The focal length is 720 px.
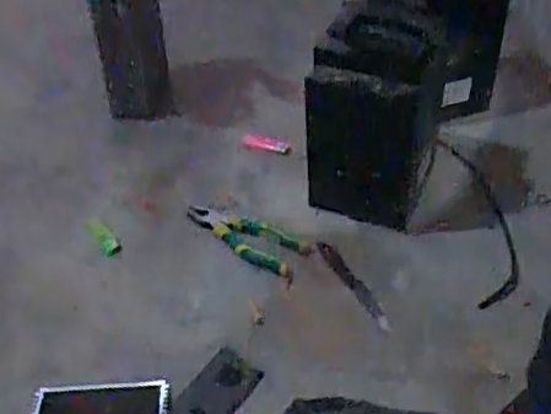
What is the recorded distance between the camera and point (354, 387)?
3.068 ft

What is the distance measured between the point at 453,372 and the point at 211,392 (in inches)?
12.08

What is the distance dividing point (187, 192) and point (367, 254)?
355mm

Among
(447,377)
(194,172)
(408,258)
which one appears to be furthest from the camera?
(194,172)

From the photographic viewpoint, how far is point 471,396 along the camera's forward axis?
0.913 meters

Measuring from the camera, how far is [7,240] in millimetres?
1039

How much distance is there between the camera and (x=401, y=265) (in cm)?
98.7

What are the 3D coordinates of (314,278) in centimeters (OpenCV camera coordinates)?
(5.6, 10.0, 101.6)

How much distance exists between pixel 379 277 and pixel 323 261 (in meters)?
0.094

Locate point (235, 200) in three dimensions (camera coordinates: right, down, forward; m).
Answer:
(-0.069, -0.011, 1.238)

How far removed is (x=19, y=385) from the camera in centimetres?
96.9

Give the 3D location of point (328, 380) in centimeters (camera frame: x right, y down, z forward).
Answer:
(6.8, 22.3, 93.3)

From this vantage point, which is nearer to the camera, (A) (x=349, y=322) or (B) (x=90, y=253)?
(A) (x=349, y=322)

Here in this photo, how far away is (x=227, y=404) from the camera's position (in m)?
0.920

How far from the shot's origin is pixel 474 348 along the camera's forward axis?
91.9cm

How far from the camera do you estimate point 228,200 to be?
123.4cm

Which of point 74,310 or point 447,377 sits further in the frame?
point 74,310

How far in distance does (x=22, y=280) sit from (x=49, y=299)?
0.151 ft

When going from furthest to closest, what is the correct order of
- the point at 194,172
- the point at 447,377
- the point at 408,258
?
1. the point at 194,172
2. the point at 408,258
3. the point at 447,377

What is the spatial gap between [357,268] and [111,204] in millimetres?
418

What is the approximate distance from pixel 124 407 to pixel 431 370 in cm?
42.6

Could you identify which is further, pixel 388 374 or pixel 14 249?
pixel 14 249

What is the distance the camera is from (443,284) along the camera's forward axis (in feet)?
3.187
